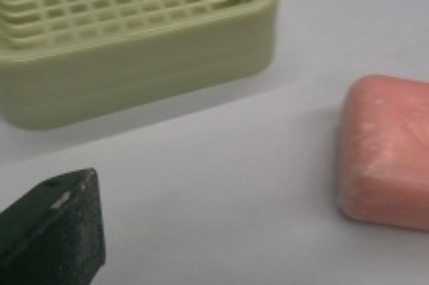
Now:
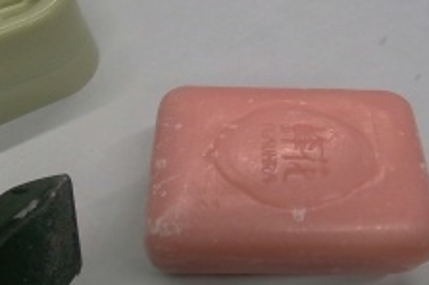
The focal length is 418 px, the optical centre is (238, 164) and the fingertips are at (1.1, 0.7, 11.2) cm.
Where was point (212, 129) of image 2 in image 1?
[406, 108]
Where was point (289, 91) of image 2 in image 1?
out of view
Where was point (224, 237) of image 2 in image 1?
[420, 186]
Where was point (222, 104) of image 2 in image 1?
[410, 92]
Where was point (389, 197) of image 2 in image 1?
out of view
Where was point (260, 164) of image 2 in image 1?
out of view
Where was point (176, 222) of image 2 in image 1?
[385, 169]
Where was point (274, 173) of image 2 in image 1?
out of view
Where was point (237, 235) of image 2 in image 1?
out of view
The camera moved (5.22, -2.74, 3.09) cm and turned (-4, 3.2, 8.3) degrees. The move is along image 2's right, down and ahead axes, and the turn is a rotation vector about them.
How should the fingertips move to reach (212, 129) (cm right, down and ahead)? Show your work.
In image 1: (406, 108)
Lens distortion: small
With the camera's turn undone = (406, 108) rotated by (4, -3.2, -8.3) degrees = (370, 58)
Shift in x = 370 - 212 = 158 px
Pixels from centre = 370 - 238 = 132 px
Depth = (focal length * move right - pixels from centre * move ahead) / shift = (418 * 5.22 - 132 * 3.09) / 158 = (2181.96 - 407.88) / 158 = 1774.08 / 158 = 11.2 cm
Right of the camera = (x - centre x) * depth / focal length = (212 - 238) * 11.2 / 418 = -0.7 cm
Down from the camera = (y - centre y) * depth / focal length = (129 - 164) * 11.2 / 418 = -0.9 cm
Offset = (right, down, depth) - fingertips = (-0.7, -0.9, 11.2) - (1.1, 0.7, 11.2) = (-1.8, -1.6, 0.0) cm
Would the fingertips close on that exact spot? maybe
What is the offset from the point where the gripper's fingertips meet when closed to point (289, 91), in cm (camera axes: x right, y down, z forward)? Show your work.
In image 1: out of view, so can't triangulate
Estimated depth ~ 12.1 cm
Right of the camera = (x - centre x) * depth / focal length = (289 - 238) * 12.1 / 418 = 1.5 cm
Down from the camera = (y - centre y) * depth / focal length = (91 - 164) * 12.1 / 418 = -2.1 cm
Offset = (right, down, depth) - fingertips = (1.5, -2.1, 12.1) - (1.1, 0.7, 11.2) = (0.4, -2.8, 0.9) cm
Would the fingertips close on that exact spot? no
